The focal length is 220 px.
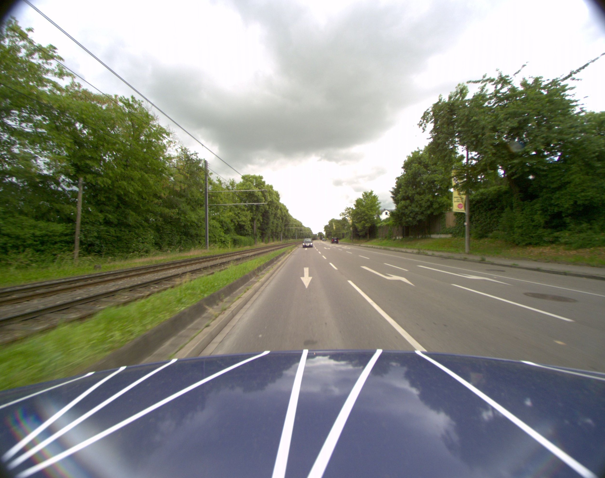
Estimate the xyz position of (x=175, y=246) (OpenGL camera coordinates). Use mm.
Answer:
(-13452, -788, -23507)

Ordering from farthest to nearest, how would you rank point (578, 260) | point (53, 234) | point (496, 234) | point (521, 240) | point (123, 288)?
point (496, 234) > point (521, 240) > point (53, 234) > point (578, 260) > point (123, 288)

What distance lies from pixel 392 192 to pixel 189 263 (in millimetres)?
28986

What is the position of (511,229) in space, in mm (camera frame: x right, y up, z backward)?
(14912, 679, -15282)

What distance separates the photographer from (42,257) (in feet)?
38.9

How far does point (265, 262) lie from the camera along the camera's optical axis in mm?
12351

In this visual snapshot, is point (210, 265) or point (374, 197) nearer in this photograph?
point (210, 265)

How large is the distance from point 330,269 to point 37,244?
14.9 metres

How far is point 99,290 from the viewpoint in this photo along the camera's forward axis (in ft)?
26.7

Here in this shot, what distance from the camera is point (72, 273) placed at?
10690 millimetres

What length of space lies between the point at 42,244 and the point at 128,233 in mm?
5241

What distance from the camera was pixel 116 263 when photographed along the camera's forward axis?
14798 mm

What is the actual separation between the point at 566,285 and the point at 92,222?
23.3 metres

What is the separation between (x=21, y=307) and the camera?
6.50 meters

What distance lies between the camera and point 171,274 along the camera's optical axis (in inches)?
452

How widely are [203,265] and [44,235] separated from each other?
7.74 meters

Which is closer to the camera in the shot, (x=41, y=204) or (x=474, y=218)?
(x=41, y=204)

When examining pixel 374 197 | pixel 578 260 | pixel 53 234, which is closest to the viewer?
pixel 578 260

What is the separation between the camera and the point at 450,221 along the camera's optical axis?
2480cm

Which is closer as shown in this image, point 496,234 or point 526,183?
point 526,183

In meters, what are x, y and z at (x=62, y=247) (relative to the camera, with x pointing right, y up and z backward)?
(-14.15, -0.49, -13.13)

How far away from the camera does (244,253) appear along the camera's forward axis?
87.3 feet

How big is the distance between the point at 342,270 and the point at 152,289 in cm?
793
